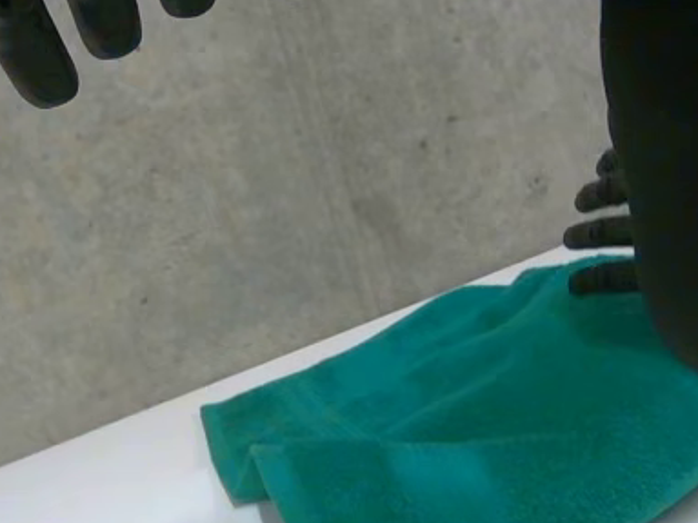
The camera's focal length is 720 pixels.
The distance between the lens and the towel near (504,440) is forty centimetres.
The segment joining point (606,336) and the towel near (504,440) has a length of nine centimetres.
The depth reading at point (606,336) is forty-four centimetres.
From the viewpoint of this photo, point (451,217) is seventy-four centimetres away.
